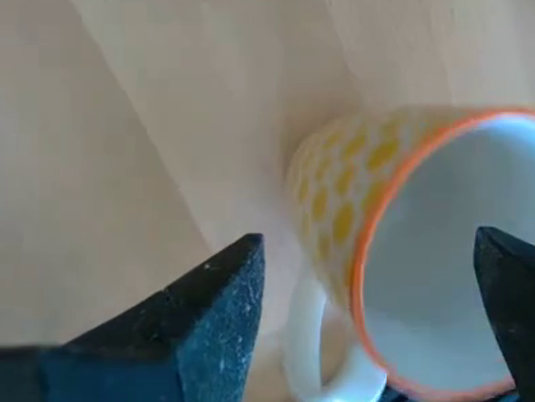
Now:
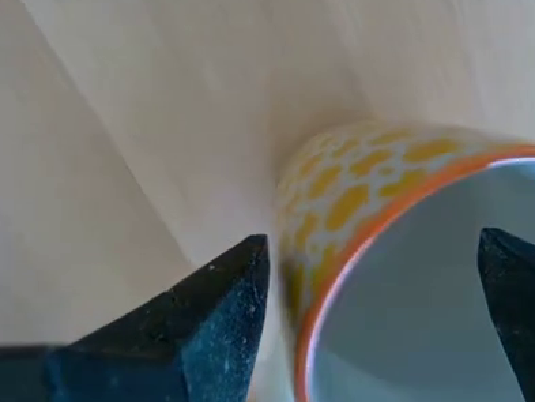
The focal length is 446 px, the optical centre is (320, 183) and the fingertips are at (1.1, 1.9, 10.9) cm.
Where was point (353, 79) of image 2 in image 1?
[348, 81]
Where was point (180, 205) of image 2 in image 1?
[203, 194]
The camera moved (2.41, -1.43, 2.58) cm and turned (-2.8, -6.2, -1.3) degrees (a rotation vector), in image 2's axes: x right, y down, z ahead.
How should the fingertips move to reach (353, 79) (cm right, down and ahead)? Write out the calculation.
Same point in image 1: (348, 81)
Lens distortion: small
Corrected for the turn = (348, 81) rotated by (2.8, 6.2, 1.3) degrees = (400, 57)
Parallax in x = 400 - 353 = 47 px
Pixels from centre = 400 - 320 = 80 px
Depth = (focal length * move right - pixels from centre * move ahead) / parallax = (446 * 2.41 - 80 * 2.58) / 47 = (1074.86 - 206.4) / 47 = 868.46 / 47 = 18.5 cm
Right of the camera = (x - centre x) * depth / focal length = (353 - 320) * 18.5 / 446 = 1.4 cm
Down from the camera = (y - centre y) * depth / focal length = (79 - 183) * 18.5 / 446 = -4.3 cm
From the fingertips = (right, down, depth) - fingertips = (1.4, -4.3, 18.5) - (1.1, 1.9, 10.9) = (0.3, -6.2, 7.6) cm
Would closing now pinch that exact spot? no
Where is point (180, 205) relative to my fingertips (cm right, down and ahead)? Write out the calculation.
Same point in image 1: (203, 194)
Lens distortion: small
Corrected for the turn = (203, 194) rotated by (2.8, 6.2, 1.3) degrees = (253, 170)
Parallax in x = 253 - 180 = 73 px
Pixels from centre = 253 - 320 = -67 px
Depth = (focal length * move right - pixels from centre * move ahead) / parallax = (446 * 2.41 - (-67) * 2.58) / 73 = (1074.86 - (-172.86)) / 73 = 1247.72 / 73 = 17.1 cm
Right of the camera = (x - centre x) * depth / focal length = (180 - 320) * 17.1 / 446 = -5.4 cm
Down from the camera = (y - centre y) * depth / focal length = (205 - 183) * 17.1 / 446 = 0.8 cm
From the fingertips = (right, down, depth) - fingertips = (-5.4, 0.8, 17.1) - (1.1, 1.9, 10.9) = (-6.5, -1.1, 6.2) cm
Would closing now pinch that exact spot? no
